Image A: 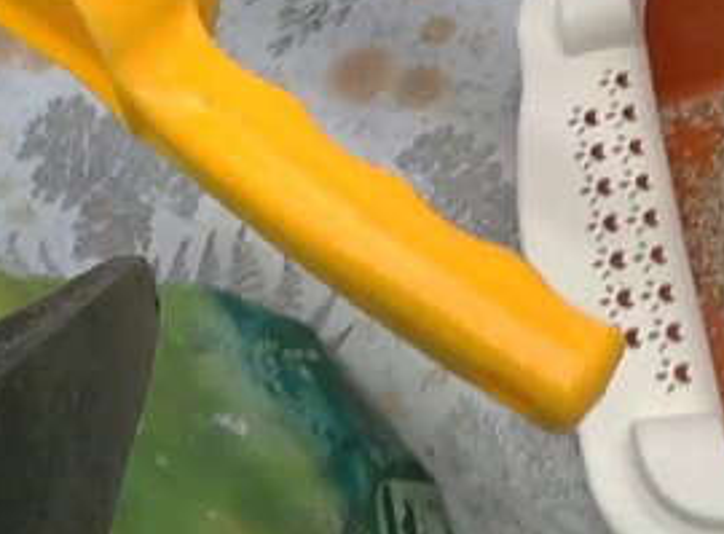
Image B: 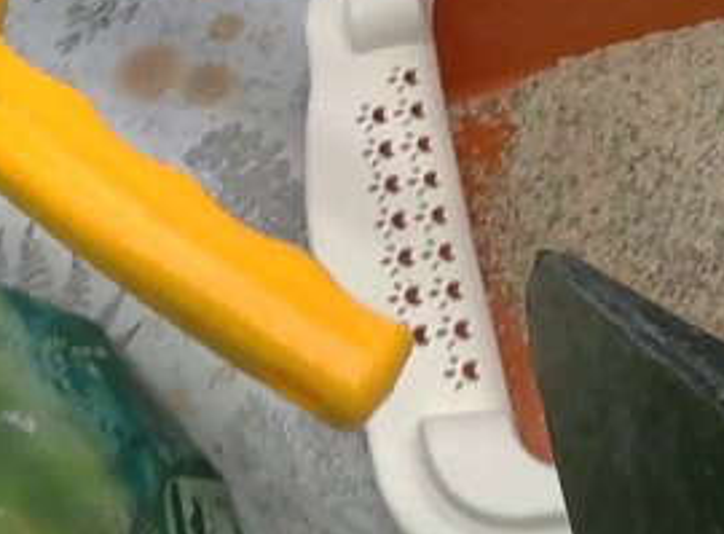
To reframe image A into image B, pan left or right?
right
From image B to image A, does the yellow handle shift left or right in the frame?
right
